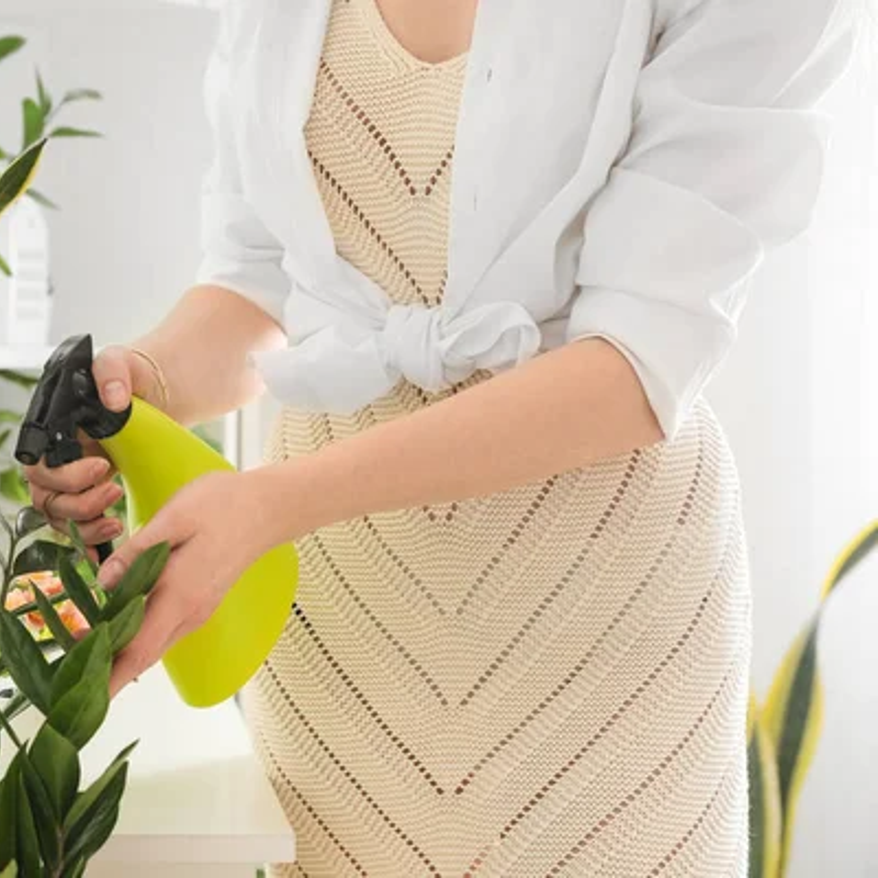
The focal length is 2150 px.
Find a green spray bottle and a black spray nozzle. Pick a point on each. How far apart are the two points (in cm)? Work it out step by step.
Green spray bottle: at (148, 490), depth ≈ 139.2 cm
Black spray nozzle: at (66, 409), depth ≈ 135.8 cm
Offset in the image plane ≈ 7.2 cm
Depth offset = 139.2 - 135.8 = 3.4 cm
Total distance = √(offset in the image plane² + depth offset²) = √(7.2² + 3.4²) = 8.0 cm
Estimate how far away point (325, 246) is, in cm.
151.8
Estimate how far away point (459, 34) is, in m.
1.490
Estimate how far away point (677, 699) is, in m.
1.402
